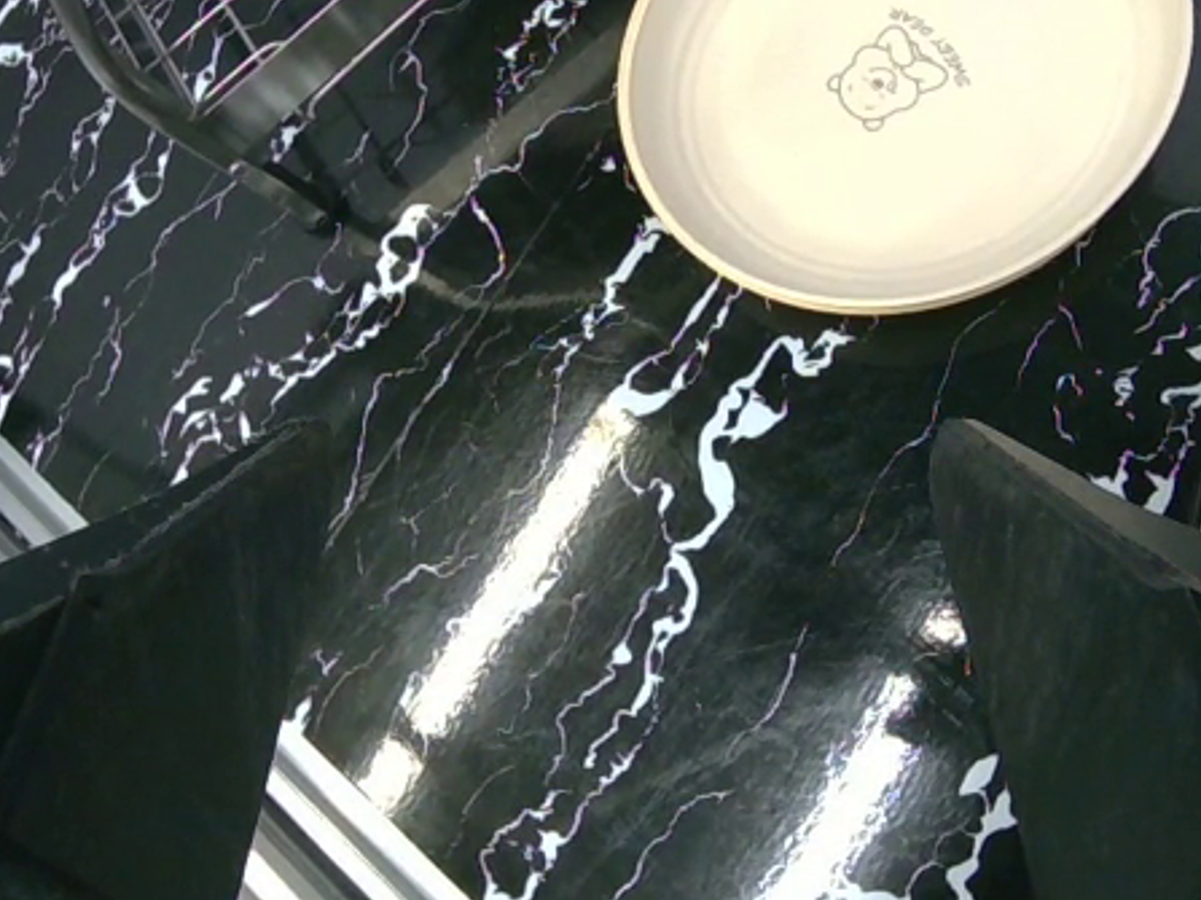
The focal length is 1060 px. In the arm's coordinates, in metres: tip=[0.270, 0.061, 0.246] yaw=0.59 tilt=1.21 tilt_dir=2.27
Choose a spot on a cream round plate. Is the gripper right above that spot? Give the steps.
Cream round plate: at (917, 57)
Going straight down, the gripper lands at: (836, 575)
Error right in the image ~ 0.045 m
Error up in the image ~ 0.185 m
Image right, in the arm's axes = (cos(yaw), sin(yaw)) = (cos(0.59), sin(0.59)) = (0.831, 0.556)
Image up, in the arm's axes = (-sin(yaw), cos(yaw)) = (-0.556, 0.831)
Move = error right * image right + error up * image up = 0.045 * (0.831, 0.556) + 0.185 * (-0.556, 0.831) = (-0.065, 0.179) m
Target = tip + move = (0.270, 0.061) + (-0.065, 0.179) = (0.205, 0.240) m
Distance to move = sqrt((-0.065)**2 + 0.179**2) = 0.190 m
Lined up (within 0.02 m)? 0.190 >= 0.02, so no
